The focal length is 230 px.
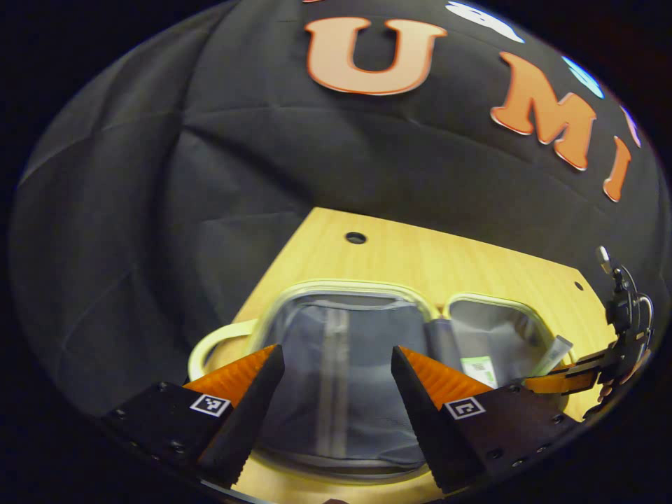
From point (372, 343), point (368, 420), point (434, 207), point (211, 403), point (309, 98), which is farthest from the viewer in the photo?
point (434, 207)

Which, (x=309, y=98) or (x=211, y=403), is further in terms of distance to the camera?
(x=309, y=98)

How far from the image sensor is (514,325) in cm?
27.3

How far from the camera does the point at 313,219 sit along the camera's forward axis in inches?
24.37

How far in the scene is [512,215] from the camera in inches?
19.99

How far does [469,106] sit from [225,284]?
0.943 meters

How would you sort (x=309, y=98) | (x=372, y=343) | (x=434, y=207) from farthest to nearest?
(x=434, y=207), (x=309, y=98), (x=372, y=343)

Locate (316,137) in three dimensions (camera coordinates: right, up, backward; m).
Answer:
(-0.049, 0.323, -0.489)

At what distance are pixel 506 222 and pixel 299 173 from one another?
633 millimetres

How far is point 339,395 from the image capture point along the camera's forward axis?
0.230m

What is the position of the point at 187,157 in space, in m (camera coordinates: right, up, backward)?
(-0.454, 0.329, -0.519)

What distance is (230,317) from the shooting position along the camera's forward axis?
2.471 ft

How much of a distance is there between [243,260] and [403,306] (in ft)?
1.861

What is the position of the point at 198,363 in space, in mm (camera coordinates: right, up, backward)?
(-175, -158, -210)

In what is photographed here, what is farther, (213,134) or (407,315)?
(213,134)

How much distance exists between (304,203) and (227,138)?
1.056 feet

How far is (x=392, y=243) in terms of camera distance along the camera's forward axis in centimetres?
57.0

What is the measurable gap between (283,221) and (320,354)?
49.8 cm

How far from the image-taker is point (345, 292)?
1.087ft

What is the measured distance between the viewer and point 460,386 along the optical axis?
7.9cm

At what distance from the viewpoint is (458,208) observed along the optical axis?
21.77 inches

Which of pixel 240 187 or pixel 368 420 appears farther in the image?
pixel 240 187

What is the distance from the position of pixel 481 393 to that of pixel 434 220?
0.603 meters
